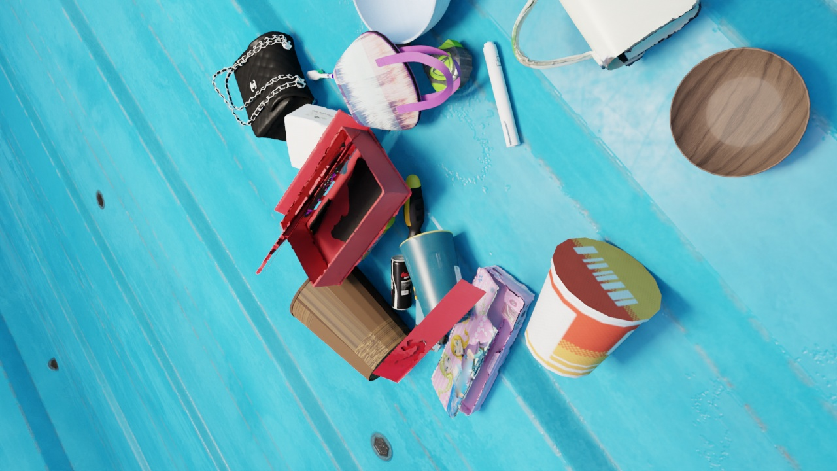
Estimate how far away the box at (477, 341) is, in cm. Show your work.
Endpoints: (509, 274), (448, 414)
Actual size ≈ 21.5 cm
Size in pixels = sqrt((509 - 448)^2 + (414 - 274)^2) = 153 px
Focal length ≈ 600 px
Depth = focal length * actual size / size in pixels = 600 * 21.5 / 153 = 84.3 cm
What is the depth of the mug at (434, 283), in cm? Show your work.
Endpoints: (413, 235), (430, 312)
Actual size ≈ 10.9 cm
Size in pixels = sqrt((430 - 413)^2 + (312 - 235)^2) = 79 px
Depth = focal length * actual size / size in pixels = 600 * 10.9 / 79 = 82.8 cm
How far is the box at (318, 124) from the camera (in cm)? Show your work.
Endpoints: (292, 165), (357, 122)
Actual size ≈ 12.2 cm
Size in pixels = sqrt((357 - 292)^2 + (165 - 122)^2) = 78 px
Depth = focal length * actual size / size in pixels = 600 * 12.2 / 78 = 93.8 cm
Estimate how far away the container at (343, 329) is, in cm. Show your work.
Endpoints: (305, 281), (389, 353)
Actual size ≈ 17.7 cm
Size in pixels = sqrt((389 - 305)^2 + (353 - 281)^2) = 111 px
Depth = focal length * actual size / size in pixels = 600 * 17.7 / 111 = 95.7 cm
